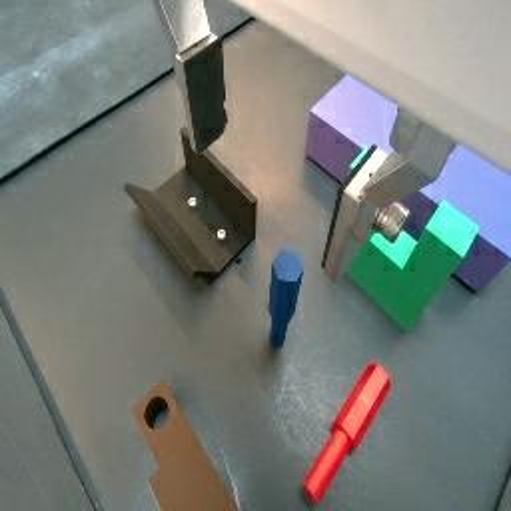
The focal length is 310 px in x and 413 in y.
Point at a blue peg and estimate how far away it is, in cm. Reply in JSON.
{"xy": [284, 296], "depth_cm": 22.8}
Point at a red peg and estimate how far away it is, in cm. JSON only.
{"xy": [350, 432], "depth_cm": 24.6}
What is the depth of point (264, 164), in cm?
40.3
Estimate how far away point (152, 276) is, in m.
0.33
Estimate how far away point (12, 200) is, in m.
0.38
